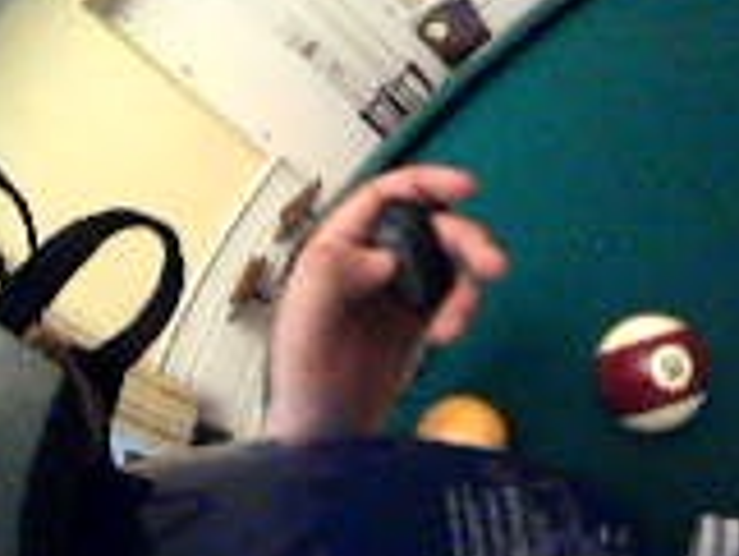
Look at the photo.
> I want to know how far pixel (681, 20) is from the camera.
Approximately 253 mm.
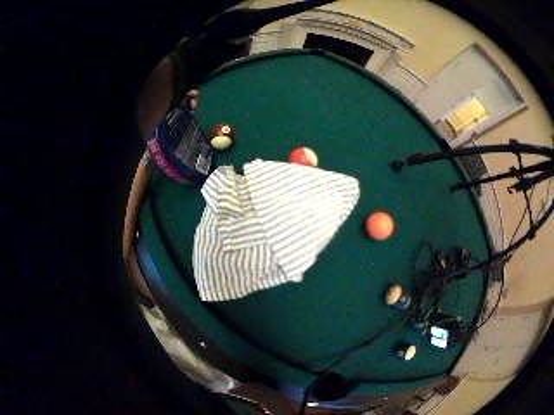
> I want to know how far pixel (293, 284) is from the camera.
Approximately 228 mm.
